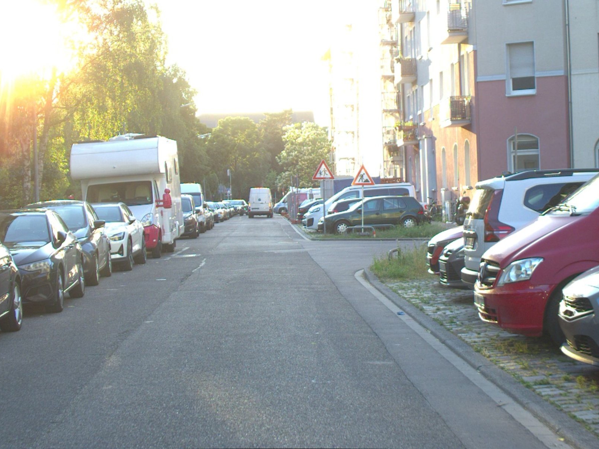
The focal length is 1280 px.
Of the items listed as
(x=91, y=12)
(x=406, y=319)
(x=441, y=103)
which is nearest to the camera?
(x=406, y=319)

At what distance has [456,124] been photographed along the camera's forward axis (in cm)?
5989

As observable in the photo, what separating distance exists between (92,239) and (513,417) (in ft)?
40.2

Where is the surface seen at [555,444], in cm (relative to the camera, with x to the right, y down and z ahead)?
(156, 133, 783)

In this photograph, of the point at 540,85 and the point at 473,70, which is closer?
the point at 540,85

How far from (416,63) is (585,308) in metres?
60.9

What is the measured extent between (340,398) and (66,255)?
8.37 meters

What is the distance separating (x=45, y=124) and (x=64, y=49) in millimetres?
3883

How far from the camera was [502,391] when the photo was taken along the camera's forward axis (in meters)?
9.91

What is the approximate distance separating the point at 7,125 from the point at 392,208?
15.9 meters

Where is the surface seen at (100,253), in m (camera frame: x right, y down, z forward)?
(-3.50, 0.50, 22.48)

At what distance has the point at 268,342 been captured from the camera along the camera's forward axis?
1280 cm

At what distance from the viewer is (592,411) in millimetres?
8718

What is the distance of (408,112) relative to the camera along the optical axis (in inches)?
2992

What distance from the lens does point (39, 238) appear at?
17.4 metres

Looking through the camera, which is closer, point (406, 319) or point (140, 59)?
point (406, 319)

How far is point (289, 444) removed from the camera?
7693 mm

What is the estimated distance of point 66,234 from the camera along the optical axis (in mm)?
18057

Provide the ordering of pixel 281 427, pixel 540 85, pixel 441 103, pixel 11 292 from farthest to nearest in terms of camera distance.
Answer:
pixel 441 103, pixel 540 85, pixel 11 292, pixel 281 427

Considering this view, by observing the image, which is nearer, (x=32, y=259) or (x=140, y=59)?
(x=32, y=259)

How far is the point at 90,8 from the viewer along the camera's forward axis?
4352 centimetres

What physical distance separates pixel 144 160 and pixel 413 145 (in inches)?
1798

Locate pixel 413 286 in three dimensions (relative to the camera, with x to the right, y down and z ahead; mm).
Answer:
(1750, 941, 19711)
